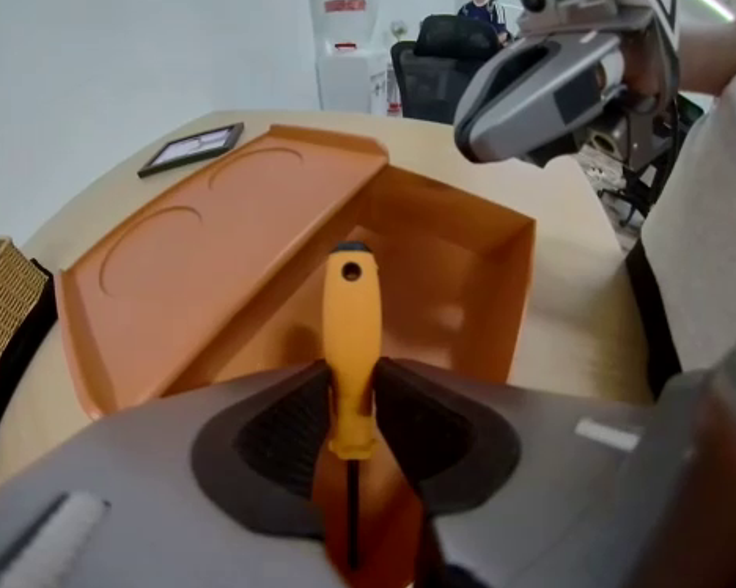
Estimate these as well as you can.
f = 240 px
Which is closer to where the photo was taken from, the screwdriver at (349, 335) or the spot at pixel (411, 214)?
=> screwdriver at (349, 335)
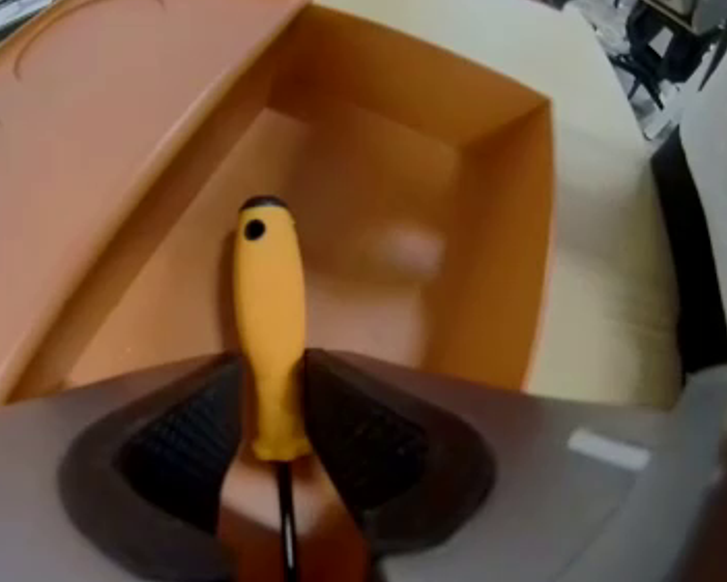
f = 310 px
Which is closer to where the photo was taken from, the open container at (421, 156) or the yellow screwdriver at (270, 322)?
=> yellow screwdriver
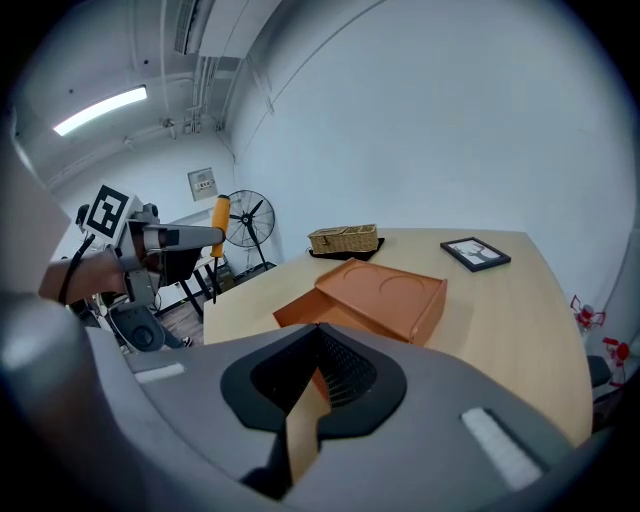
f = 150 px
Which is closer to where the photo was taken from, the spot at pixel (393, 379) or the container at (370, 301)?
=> spot at pixel (393, 379)
